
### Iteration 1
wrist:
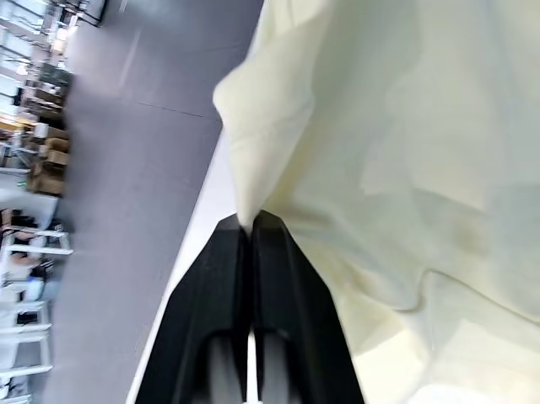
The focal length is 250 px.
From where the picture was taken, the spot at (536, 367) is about 4.8 inches away.

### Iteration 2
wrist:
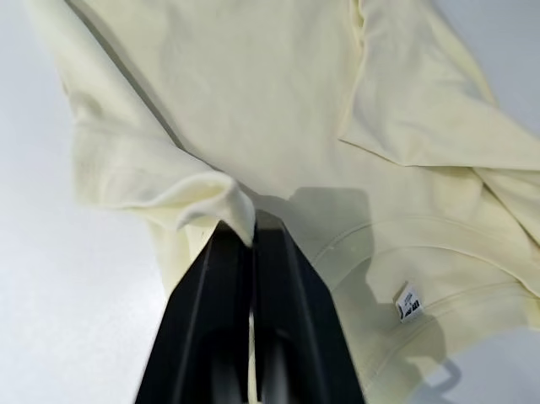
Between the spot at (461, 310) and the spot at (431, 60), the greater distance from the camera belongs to the spot at (431, 60).
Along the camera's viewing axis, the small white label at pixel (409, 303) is 5.6 inches out.
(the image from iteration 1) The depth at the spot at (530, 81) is 5.4 inches.
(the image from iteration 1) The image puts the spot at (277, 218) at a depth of 3.1 inches.
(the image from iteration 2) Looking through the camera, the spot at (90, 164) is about 5.4 inches away.
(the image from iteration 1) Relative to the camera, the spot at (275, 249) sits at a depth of 2.7 inches.
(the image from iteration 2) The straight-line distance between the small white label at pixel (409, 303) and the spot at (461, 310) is 1.2 inches.
